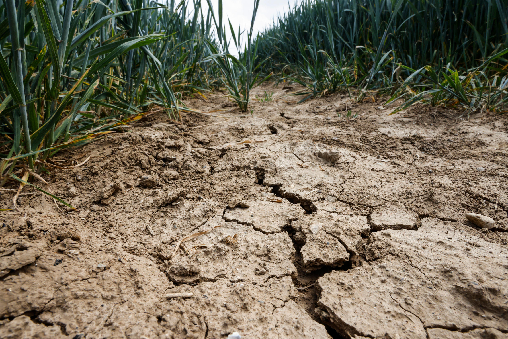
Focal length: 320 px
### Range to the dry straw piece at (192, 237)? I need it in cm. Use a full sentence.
The depth of the dry straw piece at (192, 237) is 40.1 centimetres.

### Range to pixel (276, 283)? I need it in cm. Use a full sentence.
The depth of pixel (276, 283) is 34.3 centimetres.

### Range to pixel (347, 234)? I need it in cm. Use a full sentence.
The depth of pixel (347, 234) is 39.1 centimetres.

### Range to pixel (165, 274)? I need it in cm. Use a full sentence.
The depth of pixel (165, 274) is 35.1 centimetres.

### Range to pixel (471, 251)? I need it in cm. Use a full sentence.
The depth of pixel (471, 251) is 35.3 centimetres.

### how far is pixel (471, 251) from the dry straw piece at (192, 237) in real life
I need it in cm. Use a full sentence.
The Euclidean distance from the dry straw piece at (192, 237) to pixel (471, 251) measures 31.9 centimetres.

